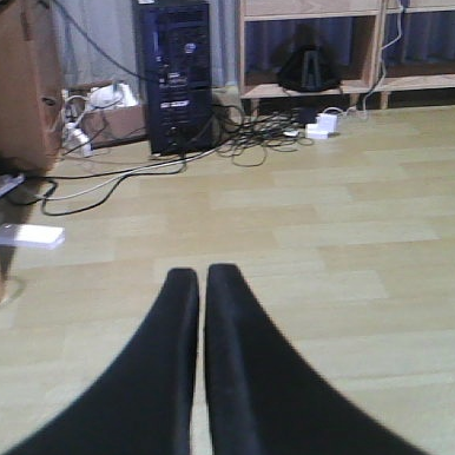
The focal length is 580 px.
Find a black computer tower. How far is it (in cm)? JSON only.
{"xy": [170, 11], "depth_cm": 205.4}
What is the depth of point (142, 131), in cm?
243.2
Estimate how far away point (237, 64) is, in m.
2.689
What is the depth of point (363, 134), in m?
2.432
